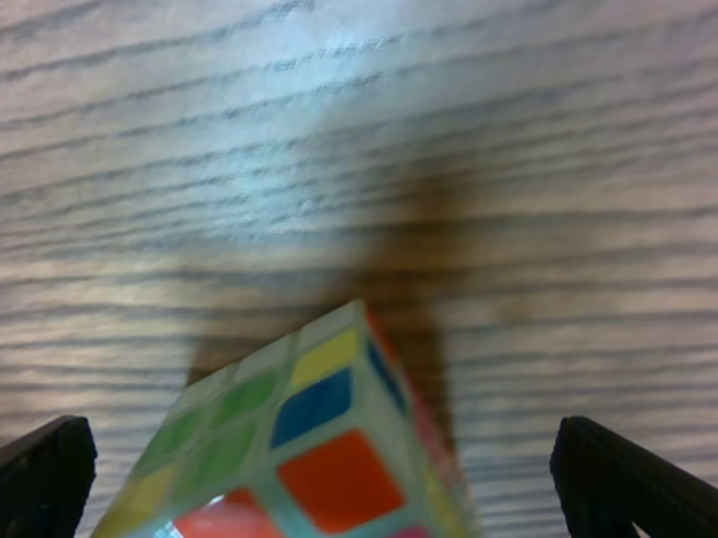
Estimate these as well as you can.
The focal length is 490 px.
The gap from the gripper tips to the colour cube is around 24 mm.
